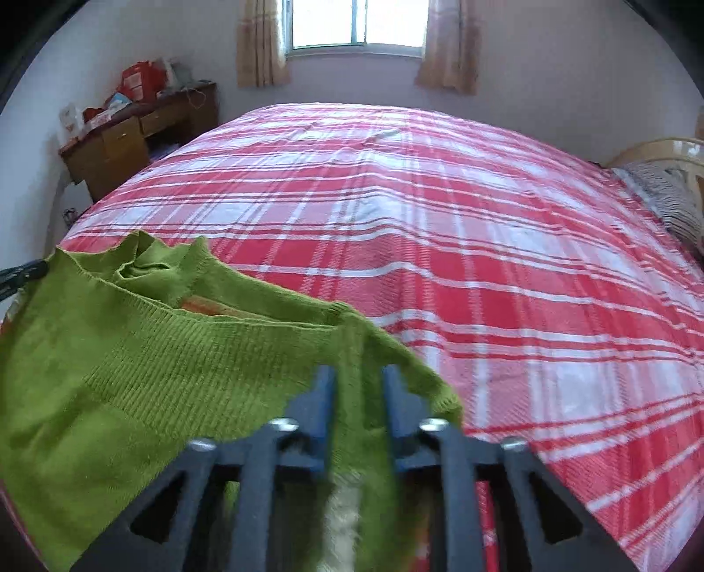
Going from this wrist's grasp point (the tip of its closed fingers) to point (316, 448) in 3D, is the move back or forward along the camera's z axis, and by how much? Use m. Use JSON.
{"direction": "back", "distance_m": 0.055}

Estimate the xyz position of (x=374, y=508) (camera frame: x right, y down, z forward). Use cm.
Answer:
(0.8, 8.2, 8.5)

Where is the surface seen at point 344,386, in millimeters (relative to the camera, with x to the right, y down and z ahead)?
(-4, 38, 121)

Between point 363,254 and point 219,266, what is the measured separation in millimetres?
109

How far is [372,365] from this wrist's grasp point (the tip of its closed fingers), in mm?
10

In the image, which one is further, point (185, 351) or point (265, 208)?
point (265, 208)

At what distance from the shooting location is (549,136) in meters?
1.263

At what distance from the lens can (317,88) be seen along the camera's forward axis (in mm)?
1433

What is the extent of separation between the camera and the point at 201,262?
184 mm

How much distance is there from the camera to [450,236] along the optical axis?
0.226m

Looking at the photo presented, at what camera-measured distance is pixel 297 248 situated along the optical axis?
211 millimetres

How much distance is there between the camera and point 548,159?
0.553m

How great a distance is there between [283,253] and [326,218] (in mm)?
59

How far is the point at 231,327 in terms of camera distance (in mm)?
143

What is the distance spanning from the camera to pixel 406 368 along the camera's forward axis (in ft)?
0.424

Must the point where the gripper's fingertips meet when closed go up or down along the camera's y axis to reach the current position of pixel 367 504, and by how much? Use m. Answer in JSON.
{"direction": "down", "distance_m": 0.045}

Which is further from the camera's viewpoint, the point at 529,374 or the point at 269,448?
the point at 529,374

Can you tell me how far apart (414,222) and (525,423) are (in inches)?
7.29

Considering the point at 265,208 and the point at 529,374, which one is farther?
the point at 265,208

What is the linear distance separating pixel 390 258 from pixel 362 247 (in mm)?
27

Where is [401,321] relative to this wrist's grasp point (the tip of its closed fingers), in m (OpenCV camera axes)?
(0.026, -0.026, 0.027)

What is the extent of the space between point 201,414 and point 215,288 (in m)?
0.091

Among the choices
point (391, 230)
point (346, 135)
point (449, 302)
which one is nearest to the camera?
point (449, 302)

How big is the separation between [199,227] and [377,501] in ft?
0.897

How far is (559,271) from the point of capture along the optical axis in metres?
0.203

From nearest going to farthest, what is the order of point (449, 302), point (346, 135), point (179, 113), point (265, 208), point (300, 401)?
1. point (300, 401)
2. point (449, 302)
3. point (265, 208)
4. point (346, 135)
5. point (179, 113)

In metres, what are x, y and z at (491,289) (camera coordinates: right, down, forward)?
(0.103, -0.010, 0.185)
